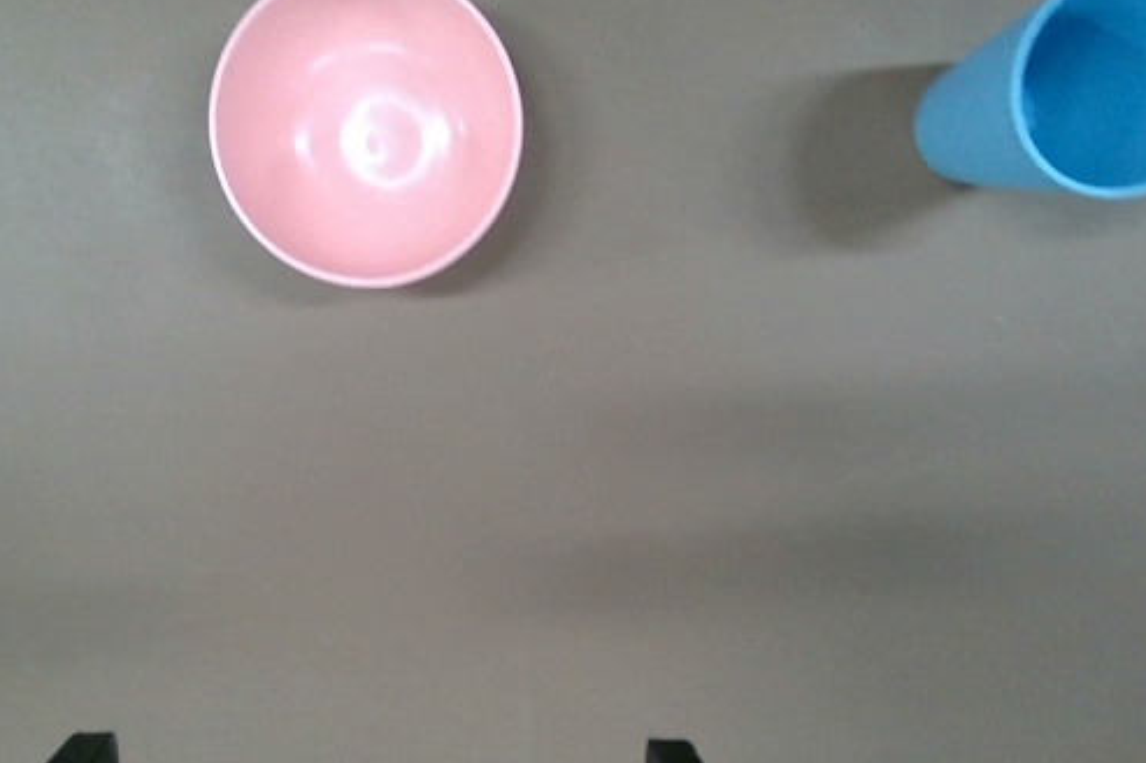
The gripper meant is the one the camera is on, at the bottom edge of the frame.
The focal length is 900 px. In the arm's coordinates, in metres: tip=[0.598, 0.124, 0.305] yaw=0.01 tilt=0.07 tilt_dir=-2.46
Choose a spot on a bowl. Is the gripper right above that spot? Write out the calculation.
Bowl: at (363, 119)
Where the gripper would land: (456, 450)
Offset right in the picture: about -0.042 m
Offset up in the picture: about 0.164 m
Picture right, in the arm's axes = (cos(yaw), sin(yaw)) = (cos(0.01), sin(0.01)) = (1.000, 0.010)
Picture up, in the arm's axes = (-sin(yaw), cos(yaw)) = (-0.010, 1.000)
Move = offset right * picture right + offset up * picture up = -0.042 * (1.000, 0.010) + 0.164 * (-0.010, 1.000) = (-0.044, 0.164) m
Target = tip + move = (0.598, 0.124) + (-0.044, 0.164) = (0.554, 0.288) m
Length of the move = sqrt((-0.044)^2 + 0.164^2) = 0.170 m
Lined up (within 0.02 m)? 0.170 >= 0.02, so no
